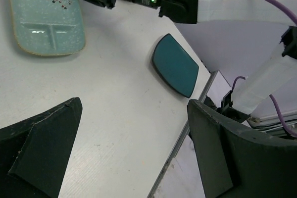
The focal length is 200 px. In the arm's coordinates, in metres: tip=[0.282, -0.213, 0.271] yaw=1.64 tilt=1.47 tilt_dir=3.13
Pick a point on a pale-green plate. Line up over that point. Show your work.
Pale-green plate: pixel (45, 10)
Spot straight below the gripper: (45, 154)
Offset right in the picture ≈ -0.076 m
Offset up in the picture ≈ 0.265 m
Picture right, in the arm's axes = (cos(yaw), sin(yaw)) = (cos(1.64), sin(1.64)) = (-0.069, 0.998)
Picture up, in the arm's axes = (-sin(yaw), cos(yaw)) = (-0.998, -0.069)
Move = offset right * picture right + offset up * picture up = -0.076 * (-0.069, 0.998) + 0.265 * (-0.998, -0.069) = (-0.259, -0.094) m
New position = tip + move = (0.282, -0.213) + (-0.259, -0.094) = (0.023, -0.307) m
Distance to move = sqrt((-0.259)^2 + (-0.094)^2) = 0.276 m
Lined up already (within 0.02 m)? 0.276 >= 0.02, so no
